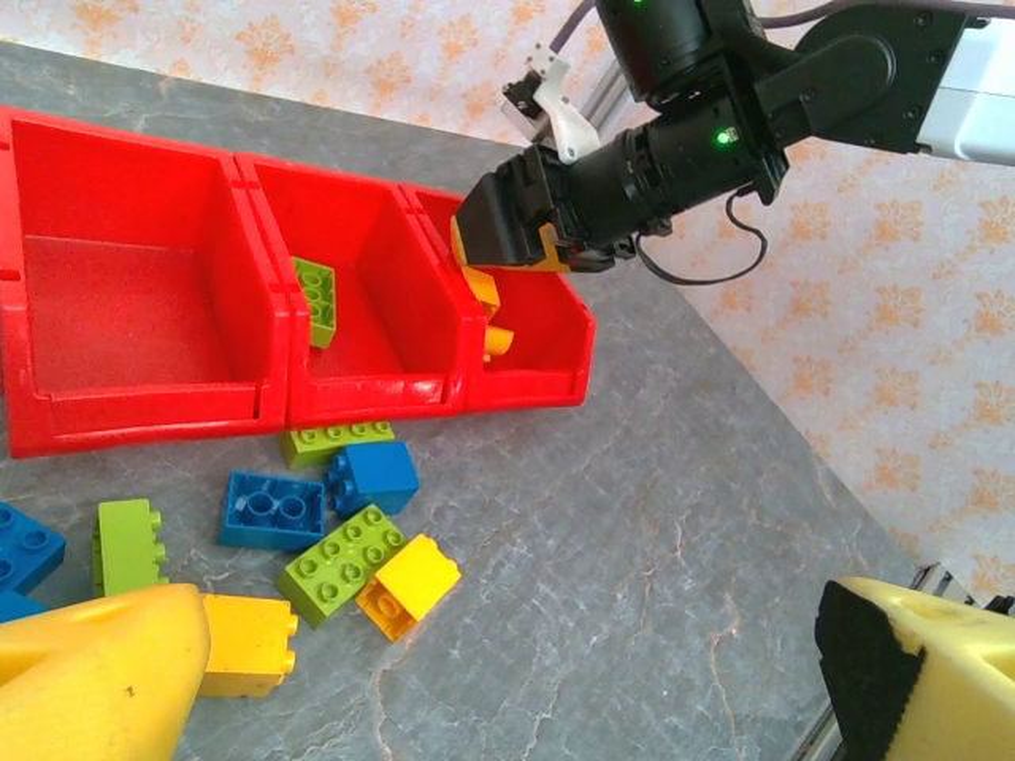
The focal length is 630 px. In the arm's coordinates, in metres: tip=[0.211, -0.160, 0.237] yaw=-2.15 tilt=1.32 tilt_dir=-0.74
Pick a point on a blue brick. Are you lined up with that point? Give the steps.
Blue brick: at (270, 514)
Where the gripper would land if it went straight down: below the image
Offset right in the image ≈ -0.015 m
Offset up in the image ≈ 0.136 m
Image right, in the arm's axes = (cos(yaw), sin(yaw)) = (cos(-2.15), sin(-2.15)) = (-0.547, -0.837)
Image up, in the arm's axes = (-sin(yaw), cos(yaw)) = (0.837, -0.547)
Move = offset right * image right + offset up * image up = -0.015 * (-0.547, -0.837) + 0.136 * (0.837, -0.547) = (0.122, -0.062) m
Target = tip + move = (0.211, -0.160) + (0.122, -0.062) = (0.333, -0.222) m
Length of the move = sqrt(0.122^2 + (-0.062)^2) = 0.137 m
Lined up (within 0.02 m)? 0.137 >= 0.02, so no
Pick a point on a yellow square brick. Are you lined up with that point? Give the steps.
Yellow square brick: at (417, 577)
Where the gripper would land if it went straight down: below the image
Offset right in the image ≈ 0.063 m
Offset up in the image ≈ 0.120 m
Image right, in the arm's axes = (cos(yaw), sin(yaw)) = (cos(-2.15), sin(-2.15)) = (-0.547, -0.837)
Image up, in the arm's axes = (-sin(yaw), cos(yaw)) = (0.837, -0.547)
Move = offset right * image right + offset up * image up = 0.063 * (-0.547, -0.837) + 0.120 * (0.837, -0.547) = (0.066, -0.118) m
Target = tip + move = (0.211, -0.160) + (0.066, -0.118) = (0.277, -0.278) m
Length of the move = sqrt(0.066^2 + (-0.118)^2) = 0.135 m
Lined up (within 0.02 m)? 0.135 >= 0.02, so no
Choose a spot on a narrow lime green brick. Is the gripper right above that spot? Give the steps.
Narrow lime green brick: at (329, 574)
Where the gripper would land if it went straight down: below the image
Offset right in the image ≈ 0.020 m
Offset up in the image ≈ 0.115 m
Image right, in the arm's axes = (cos(yaw), sin(yaw)) = (cos(-2.15), sin(-2.15)) = (-0.547, -0.837)
Image up, in the arm's axes = (-sin(yaw), cos(yaw)) = (0.837, -0.547)
Move = offset right * image right + offset up * image up = 0.020 * (-0.547, -0.837) + 0.115 * (0.837, -0.547) = (0.085, -0.080) m
Target = tip + move = (0.211, -0.160) + (0.085, -0.080) = (0.296, -0.240) m
Length of the move = sqrt(0.085^2 + (-0.080)^2) = 0.117 m
Lined up (within 0.02 m)? 0.117 >= 0.02, so no
